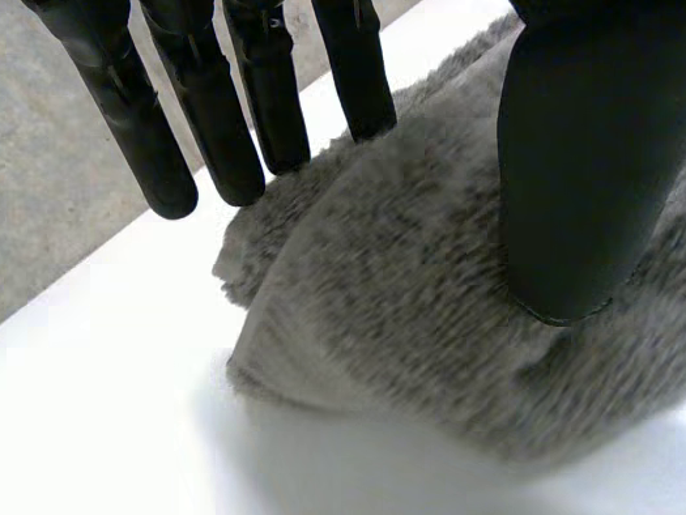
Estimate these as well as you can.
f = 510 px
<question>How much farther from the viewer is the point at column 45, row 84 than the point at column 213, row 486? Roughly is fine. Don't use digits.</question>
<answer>eleven inches</answer>
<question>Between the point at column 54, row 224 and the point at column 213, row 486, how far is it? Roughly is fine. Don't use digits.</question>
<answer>sixteen inches</answer>
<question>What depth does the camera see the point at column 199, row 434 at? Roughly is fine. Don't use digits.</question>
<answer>eleven inches</answer>
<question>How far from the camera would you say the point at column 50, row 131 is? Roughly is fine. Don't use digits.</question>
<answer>twenty-one inches</answer>
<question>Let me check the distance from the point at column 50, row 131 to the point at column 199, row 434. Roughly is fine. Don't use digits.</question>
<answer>sixteen inches</answer>
